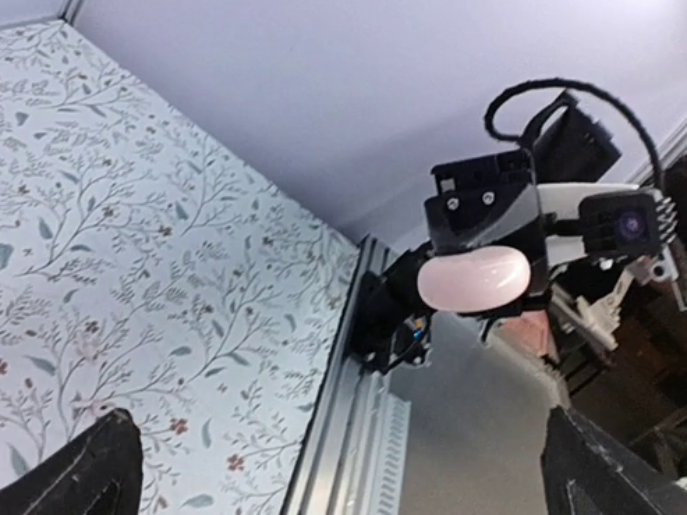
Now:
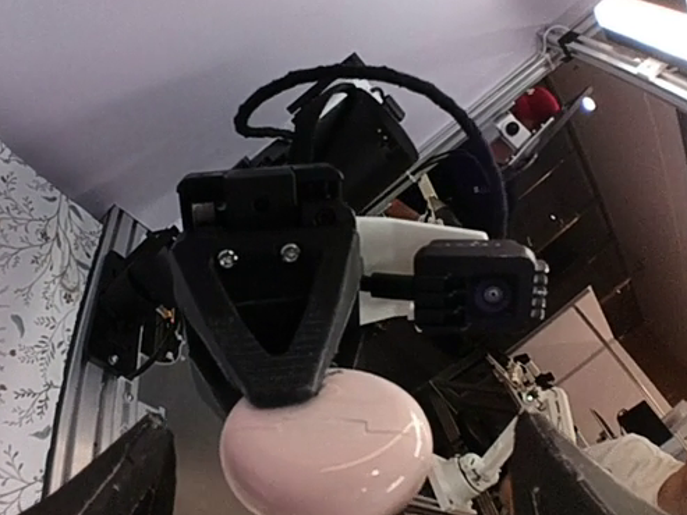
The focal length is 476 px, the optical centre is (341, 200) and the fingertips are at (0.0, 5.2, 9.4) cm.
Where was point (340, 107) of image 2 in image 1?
[560, 121]
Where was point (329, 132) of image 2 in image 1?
[554, 139]
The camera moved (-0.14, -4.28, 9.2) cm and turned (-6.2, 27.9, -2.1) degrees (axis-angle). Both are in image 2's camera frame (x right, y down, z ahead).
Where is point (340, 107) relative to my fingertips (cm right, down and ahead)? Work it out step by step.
Same point in image 1: (560, 121)
Lens distortion: too large to triangulate
Depth by eye ≈ 25.5 cm
Right of the camera = (x − centre x) × depth / focal length = (340 − 341) × 25.5 / 476 = -0.1 cm
Down from the camera = (y − centre y) × depth / focal length = (107 − 200) × 25.5 / 476 = -5.0 cm
Offset = (right, down, depth) − fingertips = (-0.1, -5.0, 25.5) − (0.0, 5.2, 9.4) = (-0.1, -10.2, 16.1) cm
Between the fingers? no
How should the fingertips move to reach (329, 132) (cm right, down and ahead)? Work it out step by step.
Same point in image 1: (554, 139)
Lens distortion: too large to triangulate
Depth by eye ≈ 25.2 cm
Right of the camera = (x − centre x) × depth / focal length = (329 − 341) × 25.2 / 476 = -0.6 cm
Down from the camera = (y − centre y) × depth / focal length = (132 − 200) × 25.2 / 476 = -3.6 cm
Offset = (right, down, depth) − fingertips = (-0.6, -3.6, 25.2) − (0.0, 5.2, 9.4) = (-0.6, -8.8, 15.8) cm
Between the fingers? no
